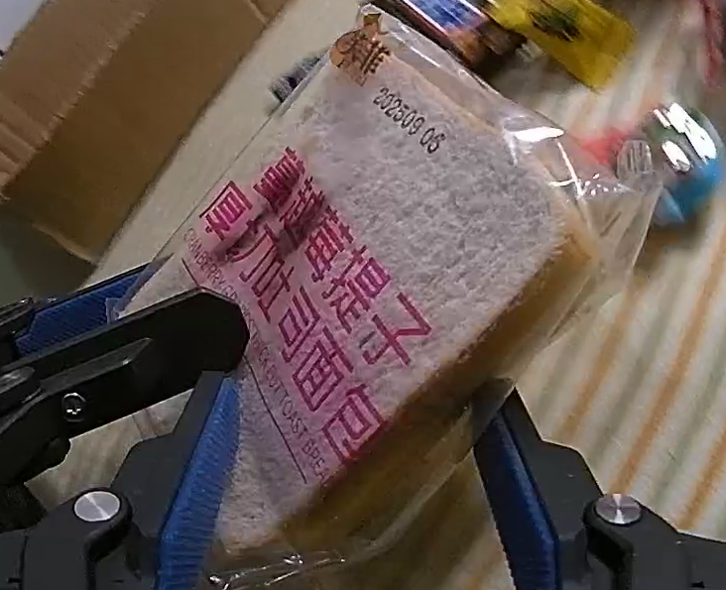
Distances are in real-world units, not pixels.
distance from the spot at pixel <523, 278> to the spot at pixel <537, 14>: 13.1 cm
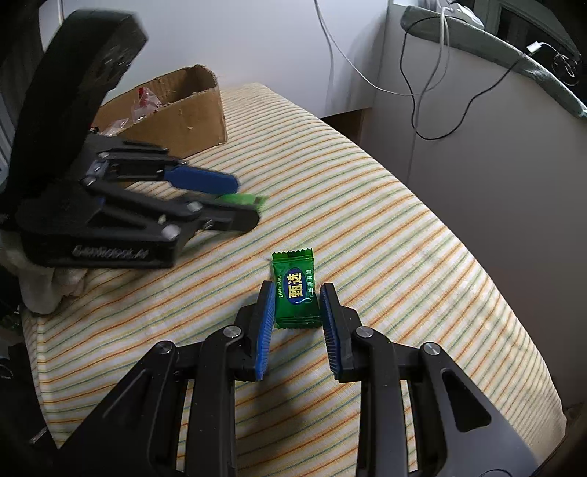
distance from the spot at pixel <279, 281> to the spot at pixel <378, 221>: 8.1 cm
